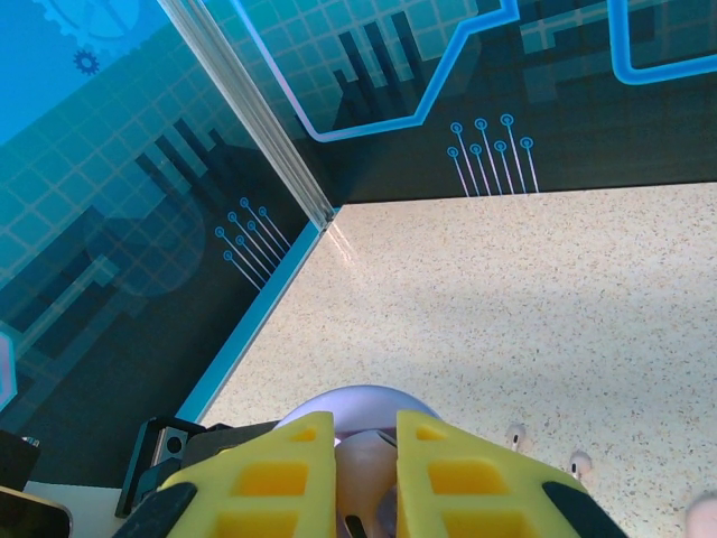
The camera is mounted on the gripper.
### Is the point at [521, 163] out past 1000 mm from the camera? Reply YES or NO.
NO

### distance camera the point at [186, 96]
68.6 cm

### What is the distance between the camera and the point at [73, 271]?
57.5 cm

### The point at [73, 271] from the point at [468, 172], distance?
58.0 cm

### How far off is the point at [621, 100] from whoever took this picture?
50.5 cm

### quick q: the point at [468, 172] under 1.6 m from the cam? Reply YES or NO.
YES

